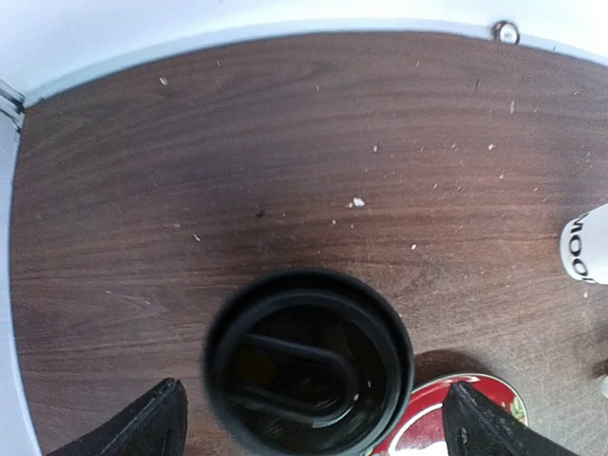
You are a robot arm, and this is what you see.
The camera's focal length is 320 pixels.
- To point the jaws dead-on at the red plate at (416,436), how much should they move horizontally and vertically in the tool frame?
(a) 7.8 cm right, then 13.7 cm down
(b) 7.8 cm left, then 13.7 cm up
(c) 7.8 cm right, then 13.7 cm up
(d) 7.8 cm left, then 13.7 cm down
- a
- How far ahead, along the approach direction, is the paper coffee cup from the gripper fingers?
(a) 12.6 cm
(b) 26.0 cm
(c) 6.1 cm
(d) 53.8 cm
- a
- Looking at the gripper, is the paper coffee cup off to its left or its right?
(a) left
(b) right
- b
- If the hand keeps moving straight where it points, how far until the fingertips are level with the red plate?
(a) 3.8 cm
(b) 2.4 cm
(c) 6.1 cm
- c
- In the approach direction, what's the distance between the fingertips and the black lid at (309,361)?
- 2.0 cm.
